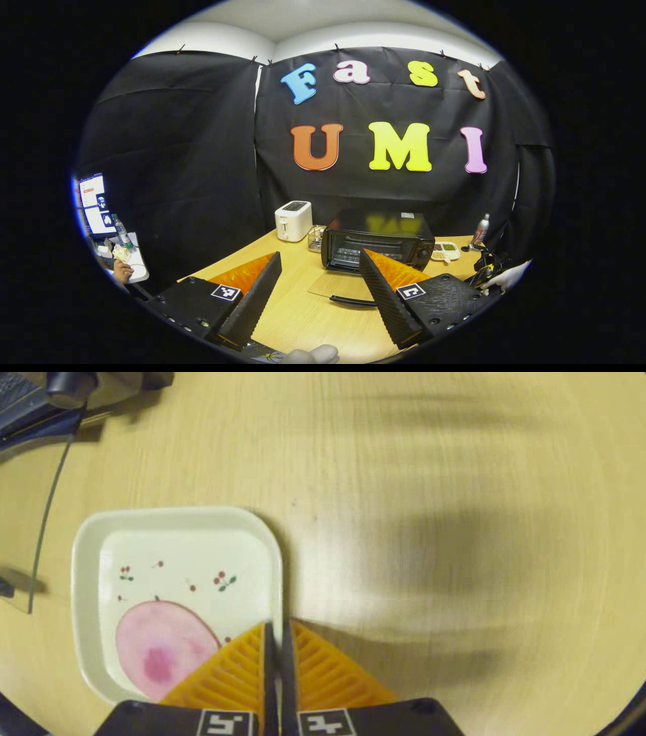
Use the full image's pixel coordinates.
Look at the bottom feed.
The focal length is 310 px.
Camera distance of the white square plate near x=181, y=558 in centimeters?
16.0cm
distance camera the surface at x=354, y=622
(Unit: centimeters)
15.1cm
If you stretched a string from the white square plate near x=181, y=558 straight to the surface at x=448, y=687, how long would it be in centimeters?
16.9cm
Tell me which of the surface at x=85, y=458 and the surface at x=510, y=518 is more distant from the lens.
the surface at x=85, y=458
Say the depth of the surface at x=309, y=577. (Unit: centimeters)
15.5cm
